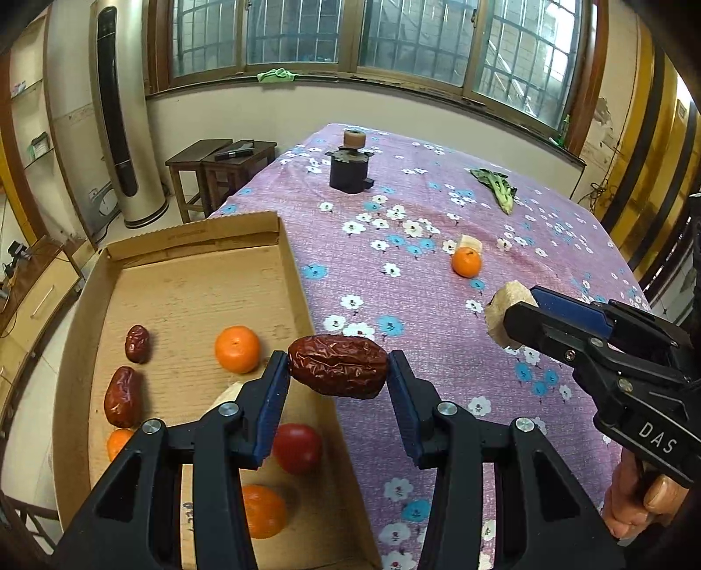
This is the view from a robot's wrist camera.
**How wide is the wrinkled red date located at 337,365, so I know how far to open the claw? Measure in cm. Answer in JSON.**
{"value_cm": 2.6}

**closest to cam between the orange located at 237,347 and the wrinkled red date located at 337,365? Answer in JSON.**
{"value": "wrinkled red date"}

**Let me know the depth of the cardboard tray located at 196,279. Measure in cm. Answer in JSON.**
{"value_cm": 23.7}

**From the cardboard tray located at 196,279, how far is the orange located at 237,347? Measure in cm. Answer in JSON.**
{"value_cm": 10.8}

